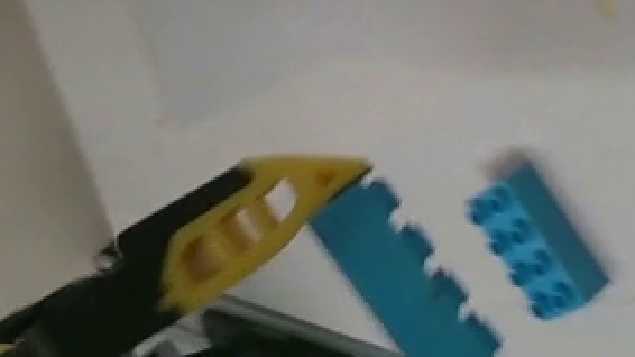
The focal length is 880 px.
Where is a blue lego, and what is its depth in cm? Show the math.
Position in the image: (449, 346)
Edge pixels: (378, 318), (441, 272)
Size in pixels = sqrt((441 - 378)**2 + (318 - 272)**2) = 78 px
True size ~ 2.1 cm
Distance from the camera = focal length * true size / size in pixels = 880 * 2.1 / 78 = 23.7 cm
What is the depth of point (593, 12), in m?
0.33
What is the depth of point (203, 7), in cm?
52.8
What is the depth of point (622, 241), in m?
0.36
